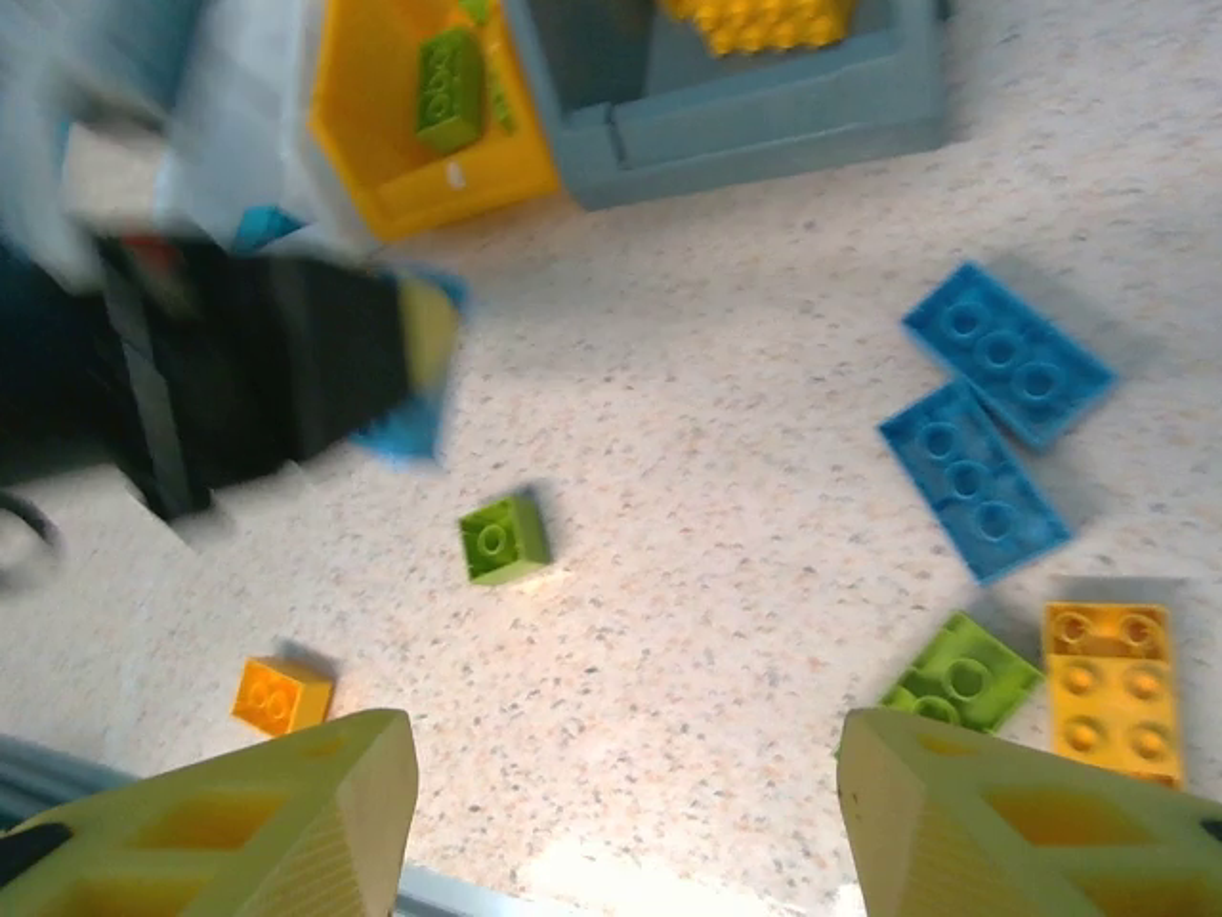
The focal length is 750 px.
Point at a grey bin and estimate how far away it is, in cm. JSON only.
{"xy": [652, 115], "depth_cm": 29.2}
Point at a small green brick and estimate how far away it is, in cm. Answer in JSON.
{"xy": [503, 533], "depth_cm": 33.2}
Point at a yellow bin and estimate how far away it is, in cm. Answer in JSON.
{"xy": [409, 190], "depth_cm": 38.1}
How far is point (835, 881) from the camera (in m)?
0.259
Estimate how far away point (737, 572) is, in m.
0.299
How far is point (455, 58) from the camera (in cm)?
41.7
